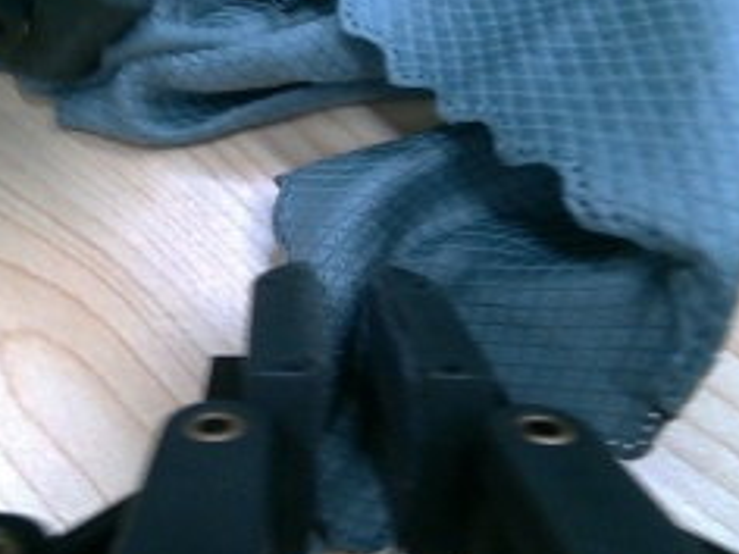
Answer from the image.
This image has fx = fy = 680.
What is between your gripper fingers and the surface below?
Blue checked cloth
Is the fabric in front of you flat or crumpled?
Crumpled
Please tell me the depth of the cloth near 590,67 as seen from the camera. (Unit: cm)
8.6cm
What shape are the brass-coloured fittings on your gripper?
Round
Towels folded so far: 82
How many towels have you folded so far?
82 towels
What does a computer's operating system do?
It manages the computer's hardware and lets other programs run.
